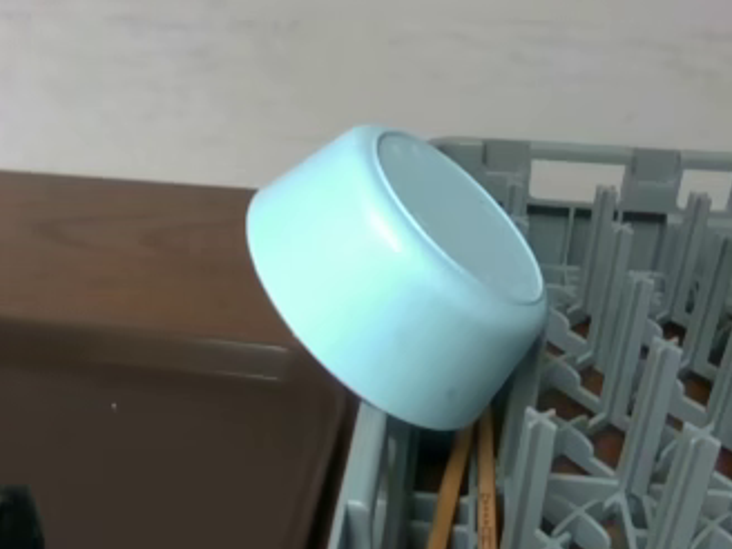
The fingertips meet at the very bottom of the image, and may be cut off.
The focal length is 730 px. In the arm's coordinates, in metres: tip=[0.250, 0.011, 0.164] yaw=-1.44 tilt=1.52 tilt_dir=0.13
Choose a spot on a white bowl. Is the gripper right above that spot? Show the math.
White bowl: at (400, 280)
Going straight down, the gripper lands: below the picture
Error right in the picture ~ 0.004 m
Error up in the picture ~ 0.124 m
Picture right, in the arm's axes = (cos(yaw), sin(yaw)) = (cos(-1.44), sin(-1.44)) = (0.130, -0.991)
Picture up, in the arm's axes = (-sin(yaw), cos(yaw)) = (0.991, 0.130)
Move = error right * picture right + error up * picture up = 0.004 * (0.130, -0.991) + 0.124 * (0.991, 0.130) = (0.123, 0.012) m
Goal = tip + move = (0.250, 0.011) + (0.123, 0.012) = (0.373, 0.023) m
Length of the move = sqrt(0.123**2 + 0.012**2) = 0.124 m
Lined up (within 0.02 m)? 0.124 >= 0.02, so no
